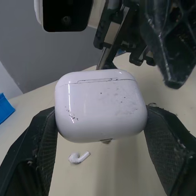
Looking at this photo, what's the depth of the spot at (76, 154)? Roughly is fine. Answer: 0.24 m
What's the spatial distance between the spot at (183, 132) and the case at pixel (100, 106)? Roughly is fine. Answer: 0.04 m
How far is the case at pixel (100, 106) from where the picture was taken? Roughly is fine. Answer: 0.08 m
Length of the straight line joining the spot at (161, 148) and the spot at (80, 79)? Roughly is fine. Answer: 0.06 m
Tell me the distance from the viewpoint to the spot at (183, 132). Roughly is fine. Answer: 0.07 m
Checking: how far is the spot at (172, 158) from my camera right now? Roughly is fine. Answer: 0.07 m
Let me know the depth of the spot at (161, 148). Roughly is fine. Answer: 0.07 m
